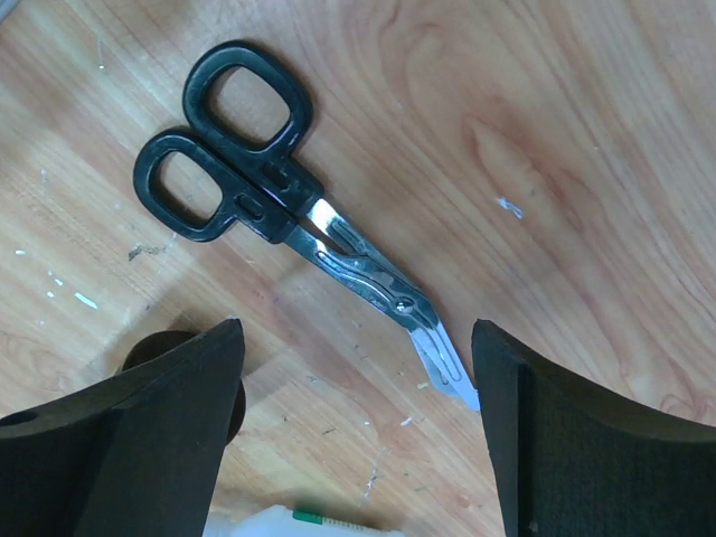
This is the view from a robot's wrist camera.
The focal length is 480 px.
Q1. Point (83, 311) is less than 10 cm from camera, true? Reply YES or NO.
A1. NO

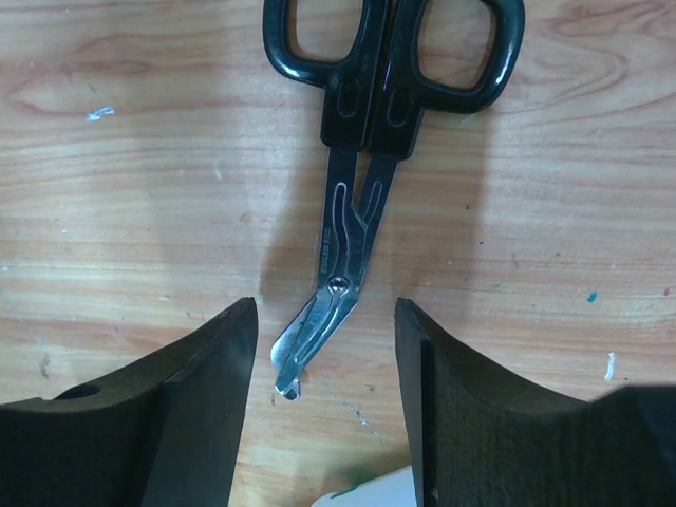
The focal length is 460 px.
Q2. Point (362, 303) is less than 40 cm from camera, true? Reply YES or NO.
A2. YES

